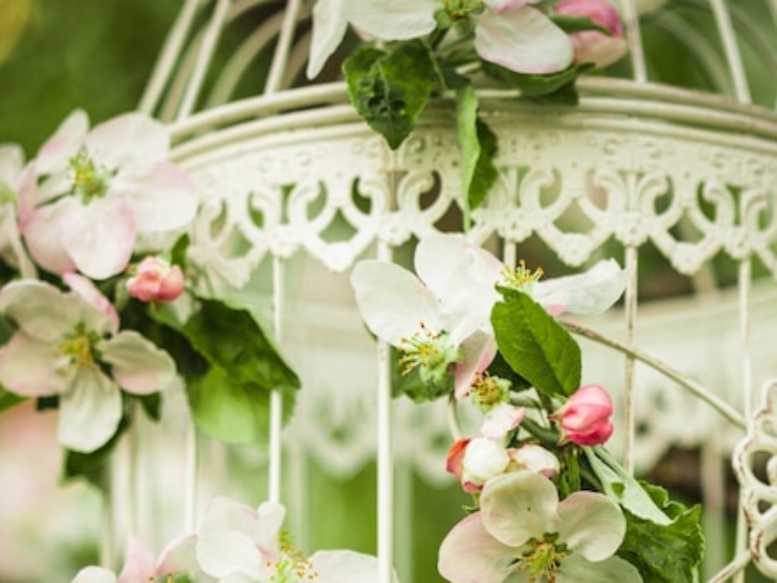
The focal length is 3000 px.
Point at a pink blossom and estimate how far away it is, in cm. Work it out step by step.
Location: (541, 562)
Opposite edges: (441, 547), (641, 580)
Size in pixels = √((641 - 441)² + (580 - 547)²) = 203 px
Real size ≈ 4.0 cm
Distance from the camera = focal length × real size / size in pixels = 3000 × 4.0 / 203 = 59.1 cm
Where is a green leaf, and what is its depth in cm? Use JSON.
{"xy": [667, 561], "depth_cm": 60.4}
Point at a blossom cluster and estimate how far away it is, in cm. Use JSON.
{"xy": [527, 447], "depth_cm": 59.6}
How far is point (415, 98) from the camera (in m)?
0.62
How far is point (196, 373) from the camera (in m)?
0.66
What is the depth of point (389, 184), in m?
0.64
